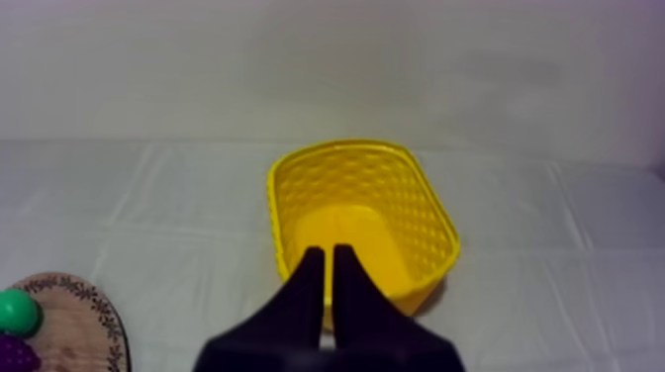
1. Check the photo: how much farther is the surface at (167, 63) than the surface at (432, 195)?
[1] 7.7 cm
[2] 13.2 cm
2
2. How far is the surface at (50, 351) from me, looking through this camera?
[1] 34.7 cm
[2] 16.0 cm
1
3. Camera-to-surface at (552, 250) range?
[1] 47.2 cm
[2] 142.1 cm
[3] 246.7 cm
[4] 81.9 cm
1
4. Based on this photo, what's the distance between the surface at (552, 250) and the surface at (499, 271)?
[1] 15.9 cm
[2] 26.3 cm
[3] 9.6 cm
3
5. Guess how far the surface at (499, 271) is from the lens.
[1] 45.4 cm
[2] 22.3 cm
1
6. Could you check which is nearer to the camera, the surface at (139, 62) or the surface at (505, 266)?
[1] the surface at (139, 62)
[2] the surface at (505, 266)
2
7. How far from the surface at (432, 195) is the surface at (167, 63)?
[1] 44.4 cm
[2] 90.5 cm
[3] 184.3 cm
1
8. How far does the surface at (139, 62) sit from the surface at (505, 266)?
[1] 62.4 cm
[2] 118.4 cm
[3] 224.7 cm
[4] 426.4 cm
1
